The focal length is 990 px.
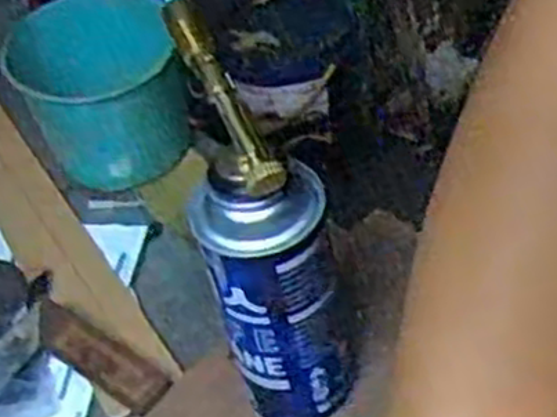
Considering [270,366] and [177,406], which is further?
[177,406]

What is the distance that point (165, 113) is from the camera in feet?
2.341

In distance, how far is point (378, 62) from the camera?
61.15 inches

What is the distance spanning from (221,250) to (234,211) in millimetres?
19

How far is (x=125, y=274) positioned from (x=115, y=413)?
0.118m

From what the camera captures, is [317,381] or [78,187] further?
[78,187]

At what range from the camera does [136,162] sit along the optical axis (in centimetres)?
74.2

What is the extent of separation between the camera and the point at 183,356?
2.108 feet

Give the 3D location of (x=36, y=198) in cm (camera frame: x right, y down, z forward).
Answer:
(-18.4, -0.8, 77.3)

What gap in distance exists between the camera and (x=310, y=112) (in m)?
1.538

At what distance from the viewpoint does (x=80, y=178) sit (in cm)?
74.9

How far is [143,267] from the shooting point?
0.701m

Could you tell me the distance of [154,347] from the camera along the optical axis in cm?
64.3

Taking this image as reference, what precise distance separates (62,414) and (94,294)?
91mm

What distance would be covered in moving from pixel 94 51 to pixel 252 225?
278 millimetres

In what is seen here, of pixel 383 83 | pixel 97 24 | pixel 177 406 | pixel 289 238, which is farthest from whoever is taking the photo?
pixel 383 83

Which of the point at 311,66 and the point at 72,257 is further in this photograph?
the point at 311,66

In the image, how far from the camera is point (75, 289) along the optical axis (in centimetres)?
68.6

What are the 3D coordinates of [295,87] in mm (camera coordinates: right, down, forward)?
(25, -181, 1488)

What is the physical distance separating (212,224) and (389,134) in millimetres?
1203

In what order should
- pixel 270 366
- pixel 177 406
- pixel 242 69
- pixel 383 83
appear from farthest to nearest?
pixel 383 83 → pixel 242 69 → pixel 177 406 → pixel 270 366

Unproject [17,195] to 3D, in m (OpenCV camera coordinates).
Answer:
(-0.198, -0.010, 0.770)
